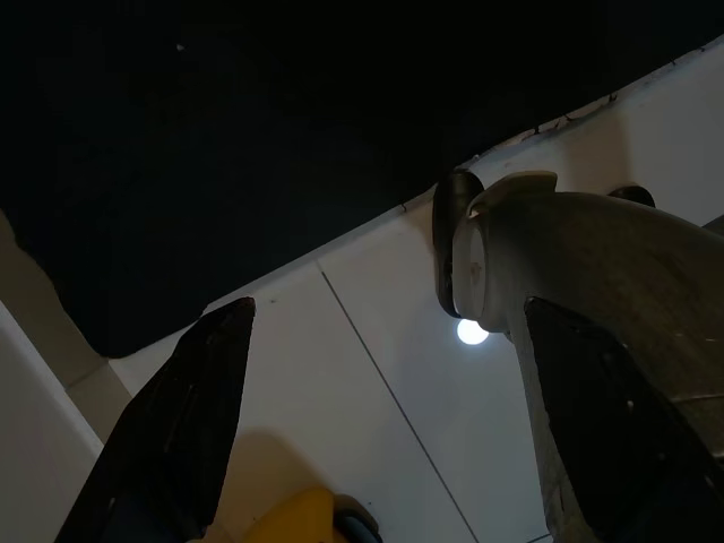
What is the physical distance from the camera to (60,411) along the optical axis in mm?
520

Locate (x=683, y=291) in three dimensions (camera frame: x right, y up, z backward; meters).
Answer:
(0.086, -0.005, -0.119)

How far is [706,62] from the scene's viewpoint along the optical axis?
0.536m

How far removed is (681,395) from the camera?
0.319 feet

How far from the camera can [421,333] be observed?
24.87 inches

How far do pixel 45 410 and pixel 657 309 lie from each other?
60.1 centimetres

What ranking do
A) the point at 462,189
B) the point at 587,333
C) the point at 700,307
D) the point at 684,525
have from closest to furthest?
the point at 684,525 < the point at 587,333 < the point at 700,307 < the point at 462,189

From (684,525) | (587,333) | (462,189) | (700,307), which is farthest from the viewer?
(462,189)

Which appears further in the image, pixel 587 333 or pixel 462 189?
pixel 462 189

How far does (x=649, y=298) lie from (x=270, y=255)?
1.634ft

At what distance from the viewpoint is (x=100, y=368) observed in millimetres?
596

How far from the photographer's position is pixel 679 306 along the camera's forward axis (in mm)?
116

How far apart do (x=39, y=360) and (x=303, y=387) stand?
1.055 ft

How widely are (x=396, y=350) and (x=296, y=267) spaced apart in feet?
0.594

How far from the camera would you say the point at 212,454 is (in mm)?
80

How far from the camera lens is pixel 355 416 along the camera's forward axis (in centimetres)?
65.8

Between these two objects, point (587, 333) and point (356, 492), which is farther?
point (356, 492)

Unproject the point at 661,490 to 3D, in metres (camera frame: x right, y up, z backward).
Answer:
(0.044, -0.032, -0.067)

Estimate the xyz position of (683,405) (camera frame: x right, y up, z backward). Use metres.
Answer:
(0.069, -0.029, -0.096)

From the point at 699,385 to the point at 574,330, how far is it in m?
0.036

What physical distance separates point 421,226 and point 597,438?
0.525 metres

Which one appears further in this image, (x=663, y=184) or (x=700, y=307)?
(x=663, y=184)

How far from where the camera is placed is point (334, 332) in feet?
2.060
